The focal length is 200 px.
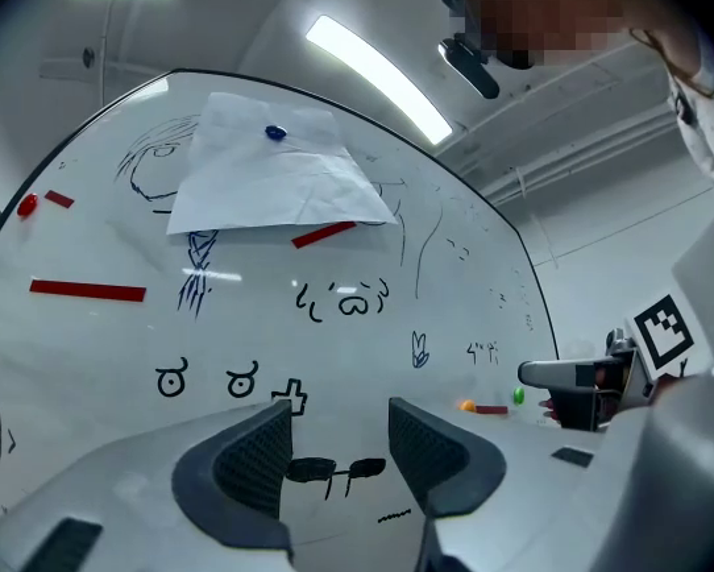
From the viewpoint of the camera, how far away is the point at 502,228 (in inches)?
22.72

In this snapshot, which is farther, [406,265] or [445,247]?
[445,247]

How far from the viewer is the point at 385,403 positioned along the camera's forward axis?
150mm

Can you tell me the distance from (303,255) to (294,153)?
157 millimetres

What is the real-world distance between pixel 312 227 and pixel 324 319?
0.307 feet

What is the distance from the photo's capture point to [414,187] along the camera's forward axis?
0.343 meters

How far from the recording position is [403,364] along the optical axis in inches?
6.91

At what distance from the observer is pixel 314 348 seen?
0.142m

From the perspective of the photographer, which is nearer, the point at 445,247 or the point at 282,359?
the point at 282,359

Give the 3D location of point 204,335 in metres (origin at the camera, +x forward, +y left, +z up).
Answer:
(0.108, 0.101, -0.032)

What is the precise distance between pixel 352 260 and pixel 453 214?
0.997 ft

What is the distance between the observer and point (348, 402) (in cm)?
13.7

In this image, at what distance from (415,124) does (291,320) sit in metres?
1.751

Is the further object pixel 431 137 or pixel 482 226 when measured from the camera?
pixel 431 137

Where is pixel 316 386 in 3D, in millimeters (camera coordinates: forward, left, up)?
(131, 29, -73)

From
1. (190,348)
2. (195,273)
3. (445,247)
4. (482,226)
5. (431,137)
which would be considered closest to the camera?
(190,348)

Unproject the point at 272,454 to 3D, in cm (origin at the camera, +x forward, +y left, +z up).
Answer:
(6.1, 3.4, -7.0)

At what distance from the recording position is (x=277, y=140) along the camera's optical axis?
0.223 m

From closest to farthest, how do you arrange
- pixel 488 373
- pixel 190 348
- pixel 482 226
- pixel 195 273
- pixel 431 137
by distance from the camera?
1. pixel 190 348
2. pixel 195 273
3. pixel 488 373
4. pixel 482 226
5. pixel 431 137

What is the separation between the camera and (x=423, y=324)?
209 mm

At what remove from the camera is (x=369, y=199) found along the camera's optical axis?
0.224 m

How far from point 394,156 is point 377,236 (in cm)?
25.4

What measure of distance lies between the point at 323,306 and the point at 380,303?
0.059 metres
